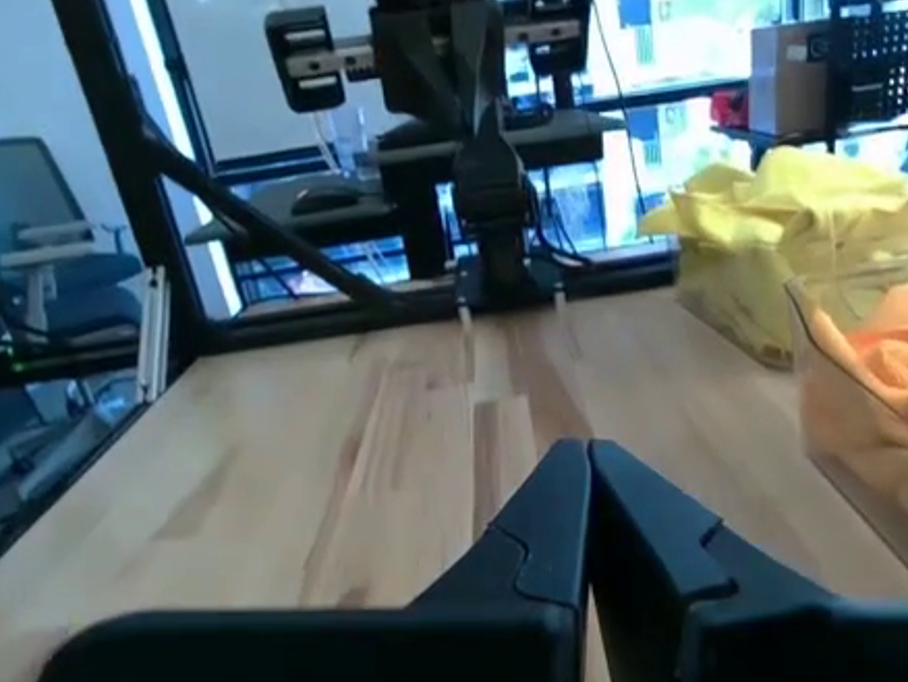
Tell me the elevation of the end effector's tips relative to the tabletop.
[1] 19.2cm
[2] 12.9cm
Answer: 1
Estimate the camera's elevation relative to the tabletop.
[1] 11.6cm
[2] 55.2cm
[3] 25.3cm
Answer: 3
